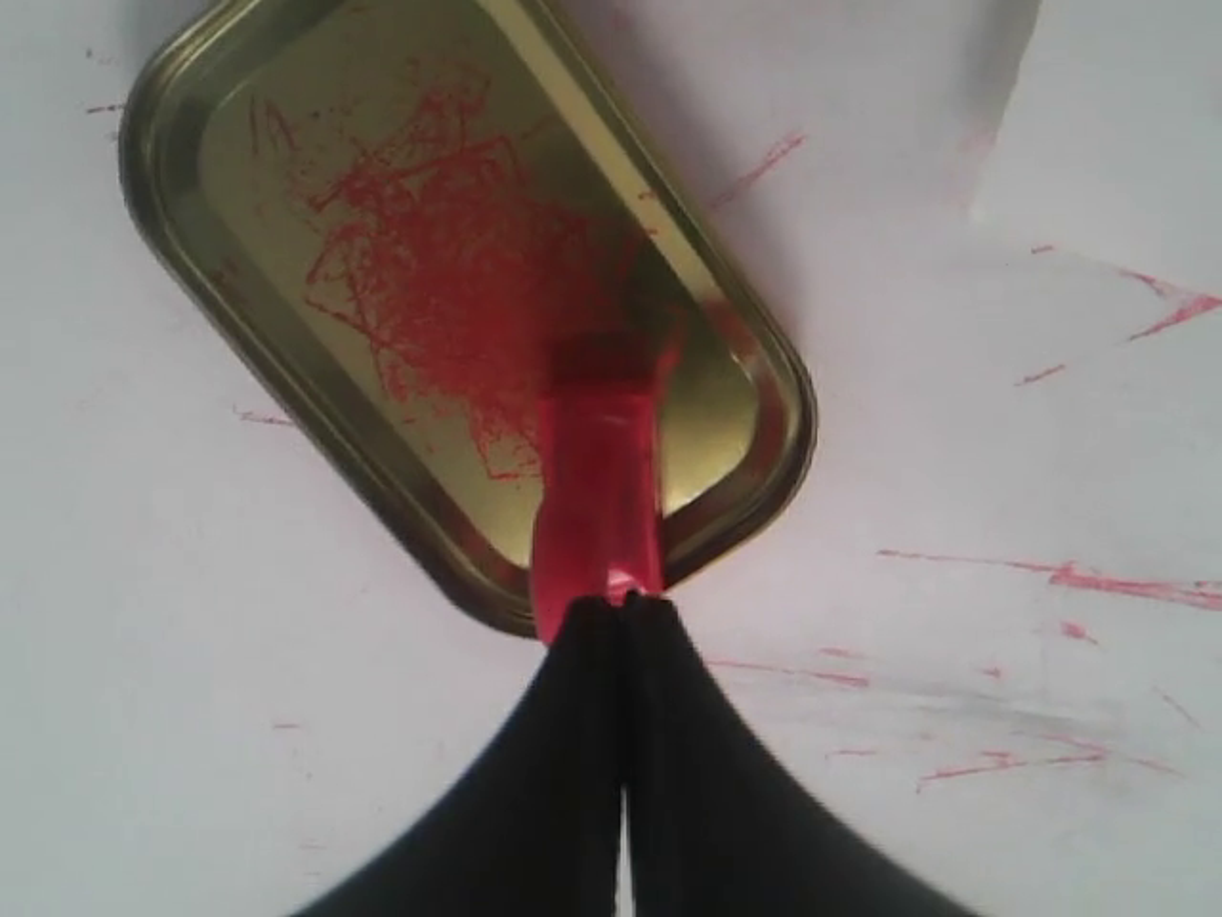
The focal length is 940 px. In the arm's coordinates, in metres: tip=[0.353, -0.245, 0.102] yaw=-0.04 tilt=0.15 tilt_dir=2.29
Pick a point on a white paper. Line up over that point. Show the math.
White paper: pixel (1104, 163)
Where the gripper would land: (646, 517)
Error right in the picture ≈ 0.081 m
Error up in the picture ≈ 0.062 m
Picture right, in the arm's axes = (cos(yaw), sin(yaw)) = (cos(-0.04), sin(-0.04)) = (0.999, -0.040)
Picture up, in the arm's axes = (-sin(yaw), cos(yaw)) = (0.040, 0.999)
Move = error right × picture right + error up × picture up = 0.081 × (0.999, -0.040) + 0.062 × (0.040, 0.999) = (0.083, 0.059) m
Target = tip + move = (0.353, -0.245) + (0.083, 0.059) = (0.436, -0.186) m
Distance to move = √(0.083² + 0.059²) = 0.102 m
Lined up before the move (within 0.02 m)? 0.102 ≥ 0.02, so no
